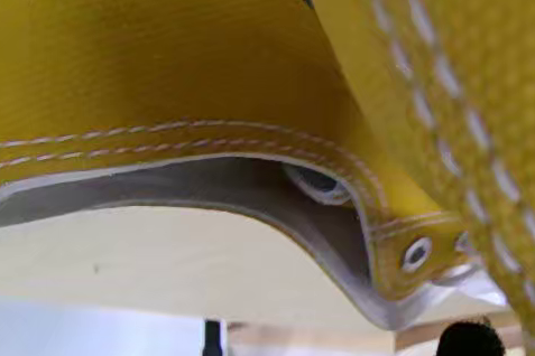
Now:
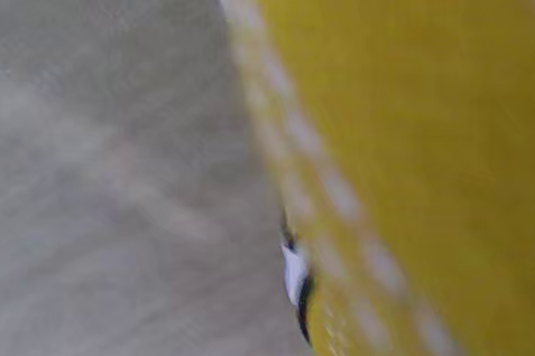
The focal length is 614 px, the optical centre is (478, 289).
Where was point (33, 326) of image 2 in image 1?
hidden
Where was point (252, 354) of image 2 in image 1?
hidden
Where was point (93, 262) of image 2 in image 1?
hidden
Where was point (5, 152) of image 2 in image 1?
out of view
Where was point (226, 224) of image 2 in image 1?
hidden
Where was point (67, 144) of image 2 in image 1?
out of view
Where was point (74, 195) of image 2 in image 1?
out of view
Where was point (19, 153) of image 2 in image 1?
out of view
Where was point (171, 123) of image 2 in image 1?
out of view
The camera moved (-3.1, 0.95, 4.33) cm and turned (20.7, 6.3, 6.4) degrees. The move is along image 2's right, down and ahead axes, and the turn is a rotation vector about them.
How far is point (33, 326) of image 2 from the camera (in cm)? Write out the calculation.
Match in image 1: hidden, so can't triangulate
Estimated depth ≈ 13.9 cm
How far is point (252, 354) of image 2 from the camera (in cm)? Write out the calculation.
Match in image 1: hidden, so can't triangulate
Estimated depth ≈ 16.9 cm
